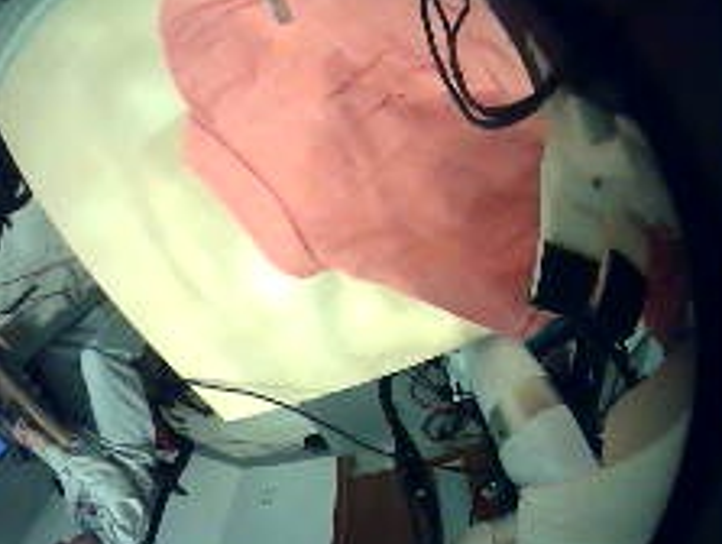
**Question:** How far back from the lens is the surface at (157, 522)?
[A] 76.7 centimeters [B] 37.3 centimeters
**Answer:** B

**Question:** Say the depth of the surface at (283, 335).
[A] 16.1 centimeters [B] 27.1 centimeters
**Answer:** B

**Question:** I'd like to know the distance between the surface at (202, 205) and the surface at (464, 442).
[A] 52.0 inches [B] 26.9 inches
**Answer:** A

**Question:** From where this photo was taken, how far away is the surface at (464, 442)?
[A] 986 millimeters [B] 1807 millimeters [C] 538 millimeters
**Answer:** A

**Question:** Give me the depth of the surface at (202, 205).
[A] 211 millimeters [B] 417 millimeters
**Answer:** A

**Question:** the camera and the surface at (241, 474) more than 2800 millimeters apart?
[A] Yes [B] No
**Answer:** B

